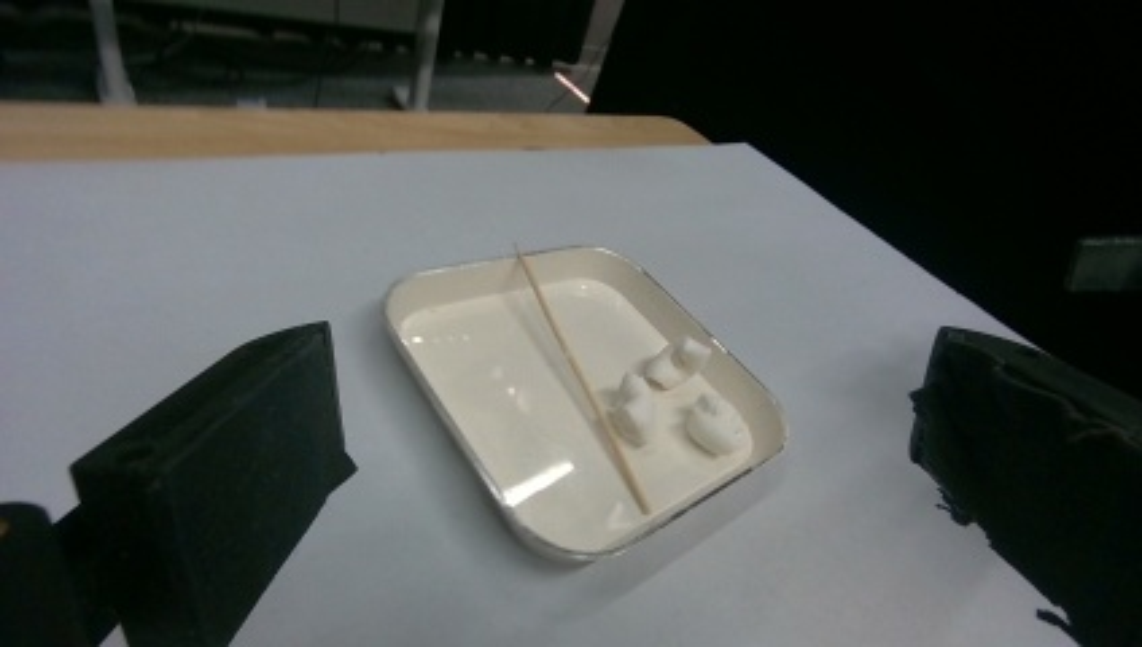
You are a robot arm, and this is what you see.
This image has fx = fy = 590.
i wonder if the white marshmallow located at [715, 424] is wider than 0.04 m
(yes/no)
no
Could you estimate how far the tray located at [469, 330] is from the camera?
Roughly 27.4 cm.
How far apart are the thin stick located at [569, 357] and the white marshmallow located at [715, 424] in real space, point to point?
It comes to 7.3 cm.
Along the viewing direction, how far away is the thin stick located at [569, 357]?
Depth: 27.7 cm.
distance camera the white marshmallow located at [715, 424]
Maybe 25.8 cm.
